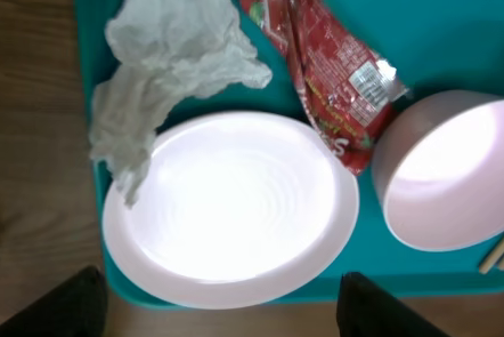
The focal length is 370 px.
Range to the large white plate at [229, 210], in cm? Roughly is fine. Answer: 29 cm
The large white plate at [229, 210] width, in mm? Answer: 185 mm
